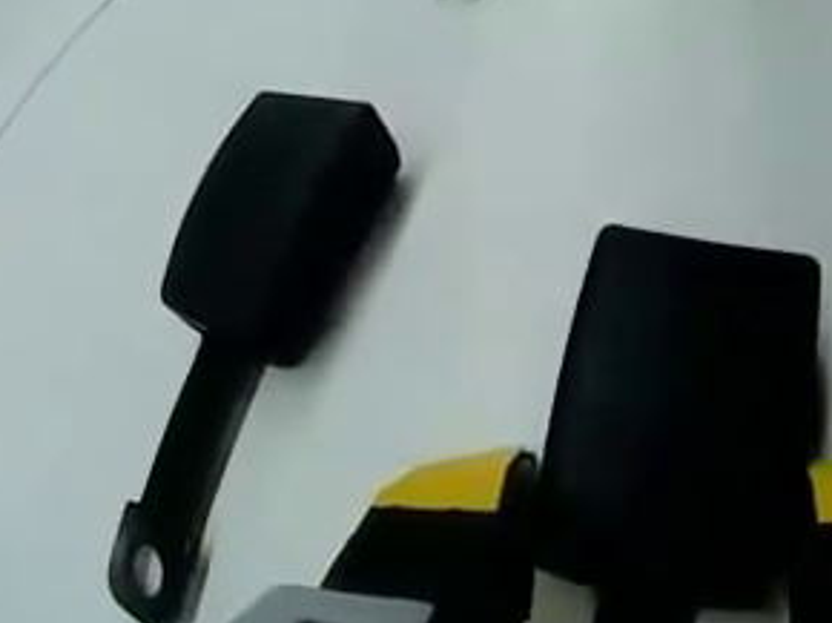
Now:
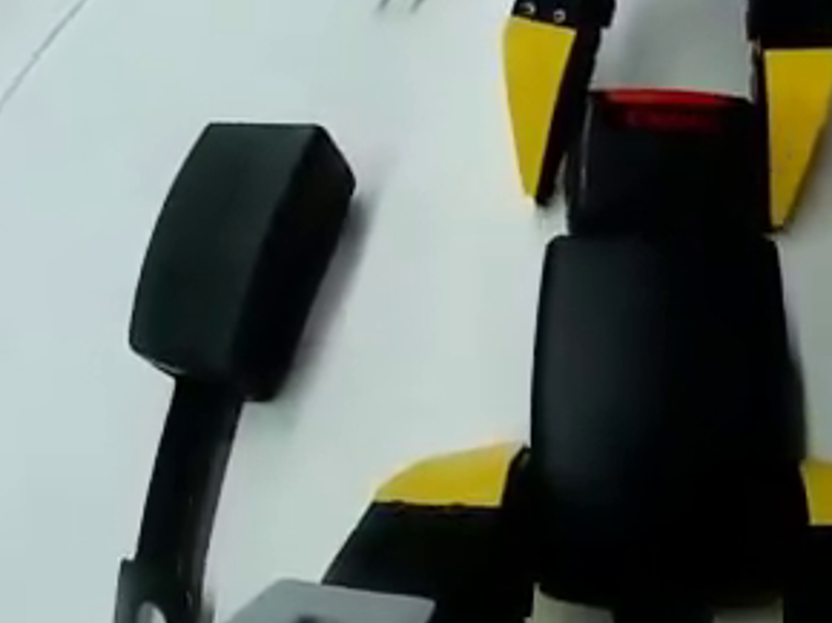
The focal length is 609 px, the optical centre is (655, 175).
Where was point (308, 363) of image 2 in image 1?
[336, 332]
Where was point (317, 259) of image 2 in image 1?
[356, 233]
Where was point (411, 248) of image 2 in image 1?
[451, 231]
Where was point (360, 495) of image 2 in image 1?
[370, 468]
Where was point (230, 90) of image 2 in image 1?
[288, 58]
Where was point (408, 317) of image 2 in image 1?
[441, 298]
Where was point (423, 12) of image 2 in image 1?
out of view
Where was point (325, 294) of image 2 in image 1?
[361, 267]
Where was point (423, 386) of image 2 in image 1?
[446, 368]
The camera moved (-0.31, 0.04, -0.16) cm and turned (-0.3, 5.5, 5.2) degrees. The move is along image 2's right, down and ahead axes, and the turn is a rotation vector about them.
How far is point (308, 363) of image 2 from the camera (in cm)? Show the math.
Match in image 1: (336, 332)
Lens distortion: too large to triangulate
Depth by eye ≈ 13.3 cm
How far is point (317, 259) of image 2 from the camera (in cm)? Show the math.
Match in image 1: (356, 233)
Lens distortion: too large to triangulate
Depth by eye ≈ 14.5 cm
